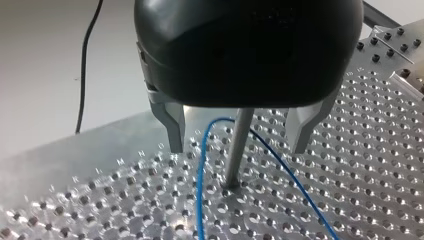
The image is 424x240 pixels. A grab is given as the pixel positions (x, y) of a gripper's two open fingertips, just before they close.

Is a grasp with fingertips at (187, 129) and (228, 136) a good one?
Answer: Yes

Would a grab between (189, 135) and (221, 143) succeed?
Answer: Yes

